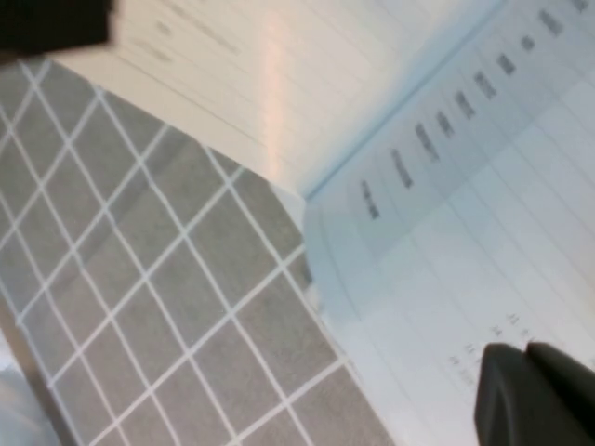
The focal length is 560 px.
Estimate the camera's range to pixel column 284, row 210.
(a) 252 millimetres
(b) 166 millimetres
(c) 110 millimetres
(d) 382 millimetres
(a) 252 millimetres
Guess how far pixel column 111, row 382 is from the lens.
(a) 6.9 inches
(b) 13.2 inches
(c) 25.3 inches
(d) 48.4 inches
(b) 13.2 inches
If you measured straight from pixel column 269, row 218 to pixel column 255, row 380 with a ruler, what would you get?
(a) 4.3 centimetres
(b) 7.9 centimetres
(b) 7.9 centimetres
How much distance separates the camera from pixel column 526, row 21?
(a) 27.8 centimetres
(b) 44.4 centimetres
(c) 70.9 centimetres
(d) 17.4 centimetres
(d) 17.4 centimetres
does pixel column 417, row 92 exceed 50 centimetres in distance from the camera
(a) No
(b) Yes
(a) No
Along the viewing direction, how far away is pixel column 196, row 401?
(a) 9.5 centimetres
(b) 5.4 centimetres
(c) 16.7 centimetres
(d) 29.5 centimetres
(d) 29.5 centimetres
